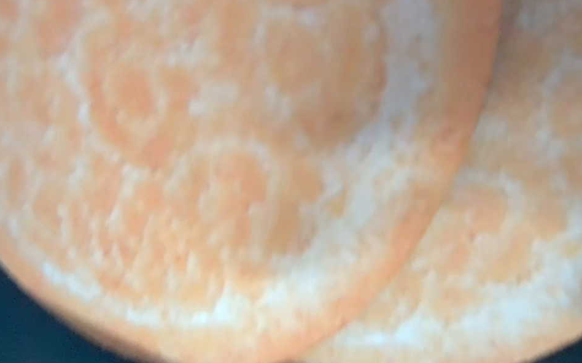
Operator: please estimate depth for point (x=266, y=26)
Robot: Maybe 86 mm.
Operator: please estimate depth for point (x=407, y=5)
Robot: Maybe 73 mm.
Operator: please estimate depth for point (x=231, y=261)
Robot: Maybe 114 mm.
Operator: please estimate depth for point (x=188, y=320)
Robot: Maybe 130 mm.
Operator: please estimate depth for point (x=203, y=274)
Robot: Maybe 121 mm.
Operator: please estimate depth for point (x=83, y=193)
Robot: Maybe 135 mm.
